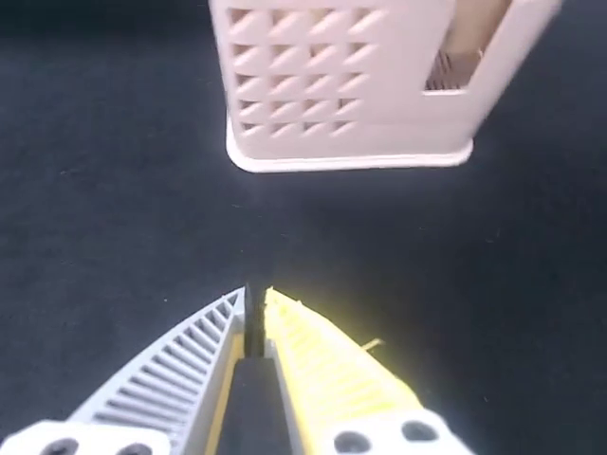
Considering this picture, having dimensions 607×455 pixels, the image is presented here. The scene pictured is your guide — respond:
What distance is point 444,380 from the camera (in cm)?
19.6

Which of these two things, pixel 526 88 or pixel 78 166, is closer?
pixel 78 166

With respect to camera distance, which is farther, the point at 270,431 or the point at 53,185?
the point at 53,185

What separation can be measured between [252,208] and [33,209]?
118 millimetres

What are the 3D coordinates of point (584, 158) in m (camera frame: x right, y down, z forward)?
(0.176, -0.038, 0.260)

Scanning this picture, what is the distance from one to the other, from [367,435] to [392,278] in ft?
0.496

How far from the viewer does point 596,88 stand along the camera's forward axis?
0.950 ft

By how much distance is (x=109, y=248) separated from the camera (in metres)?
0.225

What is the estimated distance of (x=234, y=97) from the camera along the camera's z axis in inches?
8.13

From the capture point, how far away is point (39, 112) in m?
0.269

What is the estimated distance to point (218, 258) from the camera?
0.731ft

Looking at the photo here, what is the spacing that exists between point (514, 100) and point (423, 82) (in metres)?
0.116

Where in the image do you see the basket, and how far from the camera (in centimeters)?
(340, 96), 20.8 centimeters

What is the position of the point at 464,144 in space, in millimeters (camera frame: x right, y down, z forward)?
(99, -44, 249)

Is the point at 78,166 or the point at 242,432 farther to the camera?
the point at 78,166

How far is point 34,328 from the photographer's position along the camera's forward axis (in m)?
0.203

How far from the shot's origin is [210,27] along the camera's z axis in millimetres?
312

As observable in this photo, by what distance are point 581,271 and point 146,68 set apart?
28.6 centimetres
